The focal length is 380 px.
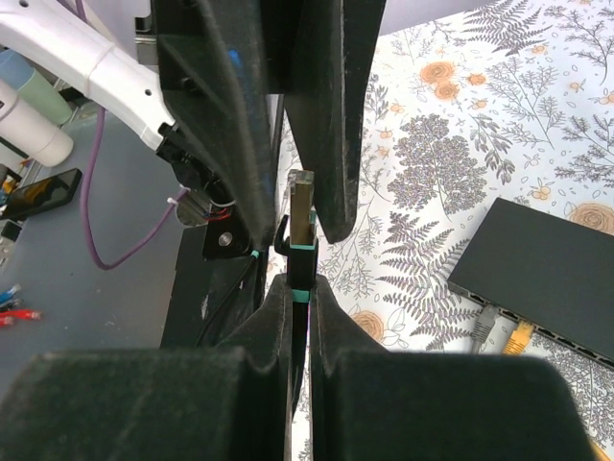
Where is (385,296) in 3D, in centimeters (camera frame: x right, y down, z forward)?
(7.9, 6.2, 38.1)

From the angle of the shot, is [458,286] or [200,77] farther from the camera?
[458,286]

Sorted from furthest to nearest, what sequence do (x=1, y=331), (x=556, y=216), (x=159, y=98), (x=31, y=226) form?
(x=31, y=226), (x=1, y=331), (x=159, y=98), (x=556, y=216)

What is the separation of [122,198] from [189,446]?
0.665 meters

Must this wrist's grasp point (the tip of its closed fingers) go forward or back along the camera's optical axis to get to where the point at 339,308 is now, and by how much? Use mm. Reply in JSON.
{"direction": "back", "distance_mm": 44}

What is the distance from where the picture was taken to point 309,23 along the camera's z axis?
12.2 cm

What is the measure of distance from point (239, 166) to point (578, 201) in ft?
1.241

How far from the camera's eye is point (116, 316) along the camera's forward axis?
0.497 meters

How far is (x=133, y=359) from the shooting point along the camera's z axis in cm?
3.4

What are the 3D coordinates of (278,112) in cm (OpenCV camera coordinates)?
(-4.3, -18.3, 56.6)

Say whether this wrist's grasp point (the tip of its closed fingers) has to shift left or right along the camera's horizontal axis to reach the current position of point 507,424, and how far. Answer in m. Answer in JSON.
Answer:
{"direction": "right", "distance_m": 0.018}

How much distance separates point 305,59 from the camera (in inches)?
5.04

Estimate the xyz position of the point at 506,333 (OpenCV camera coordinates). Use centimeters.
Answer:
(17.3, 8.6, 32.6)

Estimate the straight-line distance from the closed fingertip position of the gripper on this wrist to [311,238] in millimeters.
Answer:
34

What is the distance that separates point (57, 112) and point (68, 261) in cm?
41.6

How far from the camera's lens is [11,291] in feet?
1.934

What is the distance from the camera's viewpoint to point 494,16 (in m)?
0.525

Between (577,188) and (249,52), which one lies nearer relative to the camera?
(249,52)

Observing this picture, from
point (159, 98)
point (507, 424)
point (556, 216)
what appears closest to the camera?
point (507, 424)

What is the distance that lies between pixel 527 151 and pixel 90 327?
582 mm

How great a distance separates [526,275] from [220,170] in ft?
0.975

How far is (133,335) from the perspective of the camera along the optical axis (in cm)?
47.2

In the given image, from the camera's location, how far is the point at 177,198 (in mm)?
564

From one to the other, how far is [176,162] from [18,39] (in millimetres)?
171

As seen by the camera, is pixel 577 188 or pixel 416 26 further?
pixel 416 26

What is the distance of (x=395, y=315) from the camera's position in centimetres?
36.8

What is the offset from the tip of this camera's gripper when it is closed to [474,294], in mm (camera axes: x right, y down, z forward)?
(148, 33, 180)
